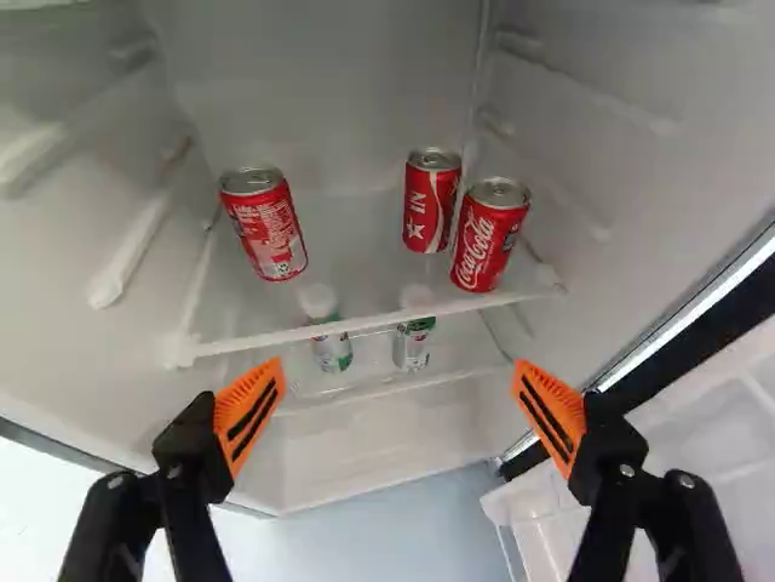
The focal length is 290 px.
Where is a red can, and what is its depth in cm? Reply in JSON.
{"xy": [264, 228], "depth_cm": 25.9}
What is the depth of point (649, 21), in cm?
18.7
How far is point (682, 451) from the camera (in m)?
0.17
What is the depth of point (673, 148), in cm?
19.3
